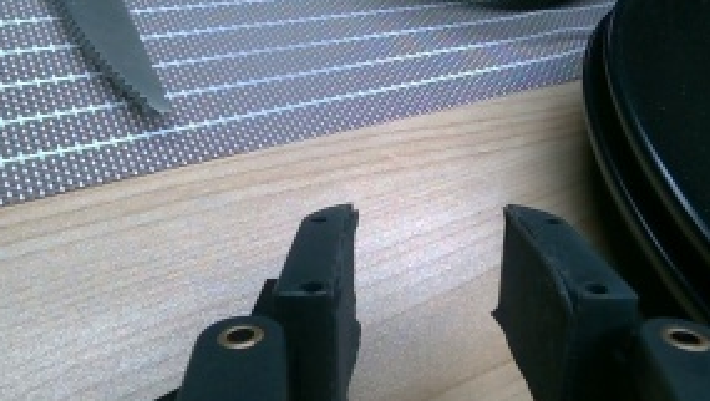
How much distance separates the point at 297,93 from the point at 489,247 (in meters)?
0.071

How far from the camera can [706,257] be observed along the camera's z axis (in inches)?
4.18

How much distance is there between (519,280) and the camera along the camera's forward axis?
88 millimetres

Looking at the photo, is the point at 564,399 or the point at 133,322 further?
the point at 133,322

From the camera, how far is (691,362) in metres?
0.059

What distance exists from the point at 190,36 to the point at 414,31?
7.6 cm

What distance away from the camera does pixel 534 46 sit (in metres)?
0.205

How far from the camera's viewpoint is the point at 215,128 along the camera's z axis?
0.145 metres

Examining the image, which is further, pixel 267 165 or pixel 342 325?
pixel 267 165

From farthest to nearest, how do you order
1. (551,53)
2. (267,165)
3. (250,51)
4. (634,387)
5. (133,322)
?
(551,53), (250,51), (267,165), (133,322), (634,387)

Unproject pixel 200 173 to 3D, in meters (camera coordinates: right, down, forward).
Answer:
(-0.038, -0.007, 0.135)

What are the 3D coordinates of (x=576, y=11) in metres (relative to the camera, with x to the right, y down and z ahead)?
(0.095, -0.081, 0.230)

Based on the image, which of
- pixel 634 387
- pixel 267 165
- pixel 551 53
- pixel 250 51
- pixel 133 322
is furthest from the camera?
pixel 551 53

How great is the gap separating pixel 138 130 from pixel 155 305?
0.049 m

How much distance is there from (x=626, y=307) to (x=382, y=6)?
157 millimetres

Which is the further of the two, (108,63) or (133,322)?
(108,63)

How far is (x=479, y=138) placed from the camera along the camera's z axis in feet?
0.542

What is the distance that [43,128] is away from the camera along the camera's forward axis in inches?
5.25

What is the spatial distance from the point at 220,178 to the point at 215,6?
0.071m

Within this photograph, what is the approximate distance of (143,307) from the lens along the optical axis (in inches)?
4.38

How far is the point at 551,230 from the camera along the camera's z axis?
86 millimetres

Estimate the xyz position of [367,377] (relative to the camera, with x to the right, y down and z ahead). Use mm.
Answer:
(3, 37, 111)

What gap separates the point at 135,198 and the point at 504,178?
0.325 feet
